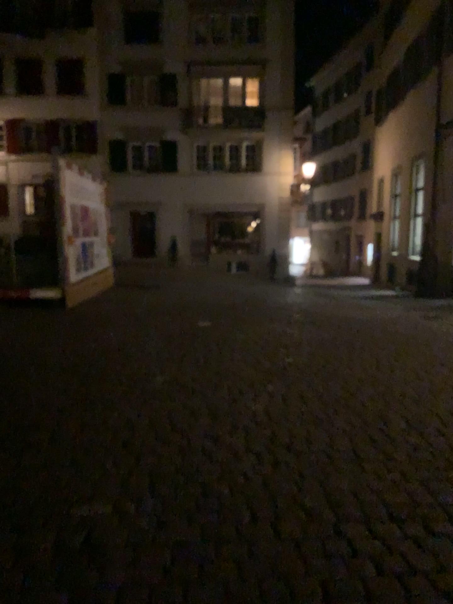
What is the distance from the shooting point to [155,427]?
11.6 feet

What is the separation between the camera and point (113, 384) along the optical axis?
443 cm

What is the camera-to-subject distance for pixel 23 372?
4617mm

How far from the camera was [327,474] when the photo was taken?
293 centimetres

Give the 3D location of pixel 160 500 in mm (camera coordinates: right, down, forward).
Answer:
(-335, 1054, 2619)

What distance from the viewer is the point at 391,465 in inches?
120

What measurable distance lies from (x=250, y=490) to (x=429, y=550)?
906 mm

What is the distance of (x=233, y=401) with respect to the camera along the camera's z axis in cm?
414

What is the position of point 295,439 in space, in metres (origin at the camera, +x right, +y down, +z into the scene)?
(0.46, 0.96, 3.41)

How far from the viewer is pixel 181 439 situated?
11.0 feet

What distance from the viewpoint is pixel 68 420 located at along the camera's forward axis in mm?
3611

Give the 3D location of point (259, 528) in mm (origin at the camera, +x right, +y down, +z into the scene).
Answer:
(159, 1087, 2375)

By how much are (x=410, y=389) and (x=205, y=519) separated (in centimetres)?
267

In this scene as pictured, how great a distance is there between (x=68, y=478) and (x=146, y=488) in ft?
1.44

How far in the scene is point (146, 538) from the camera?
7.49 ft
